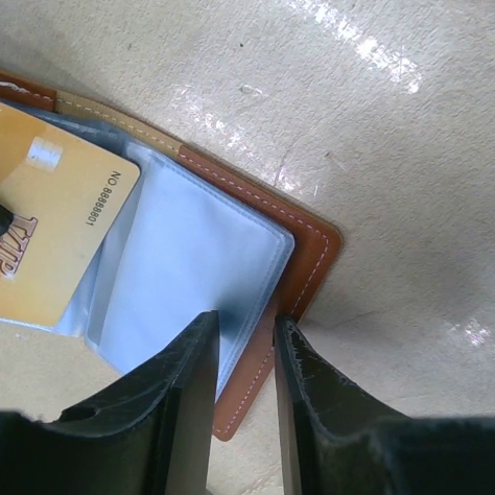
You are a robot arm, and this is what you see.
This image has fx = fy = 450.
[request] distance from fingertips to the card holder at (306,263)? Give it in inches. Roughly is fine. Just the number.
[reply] 1
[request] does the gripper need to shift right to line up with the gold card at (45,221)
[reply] no
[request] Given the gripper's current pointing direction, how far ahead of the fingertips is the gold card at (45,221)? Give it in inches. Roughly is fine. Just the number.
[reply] 1
